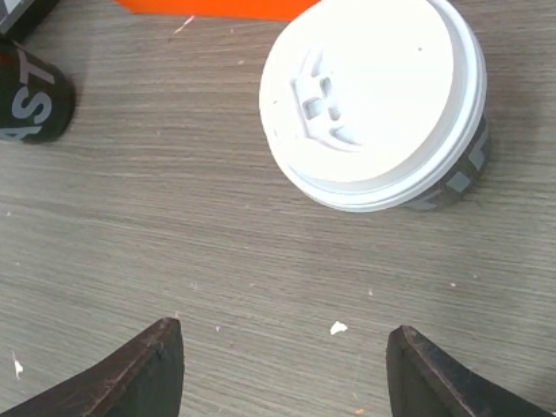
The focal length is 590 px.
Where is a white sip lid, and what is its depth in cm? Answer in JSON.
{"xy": [371, 91], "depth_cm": 21.7}
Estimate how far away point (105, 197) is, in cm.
42.8
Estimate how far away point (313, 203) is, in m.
0.341
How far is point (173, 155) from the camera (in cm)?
39.9
